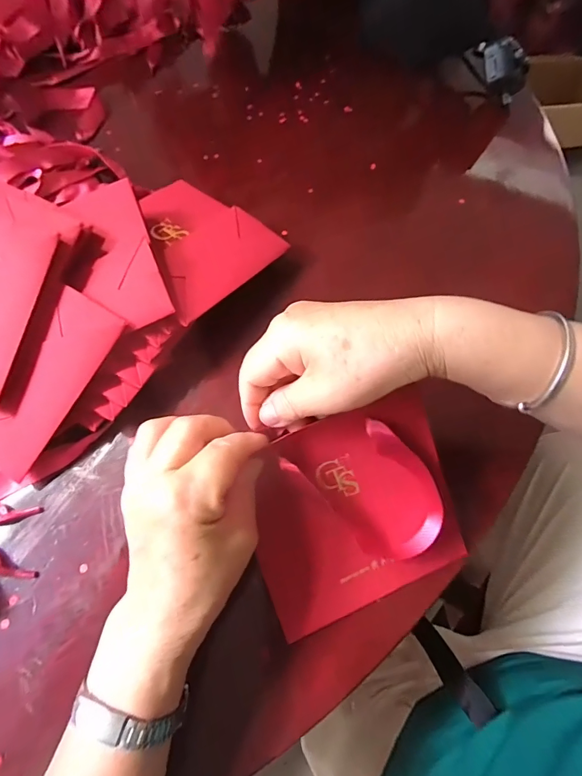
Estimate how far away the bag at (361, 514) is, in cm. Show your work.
Endpoints: (256, 552), (444, 481)
Physical size ≈ 13.5 cm
Apparent size = √((444 - 256)² + (552 - 481)²) = 201 px
Focal length ≈ 400 px
Depth = focal length · physical size / apparent size = 400 · 13.5 / 201 = 26.9 cm
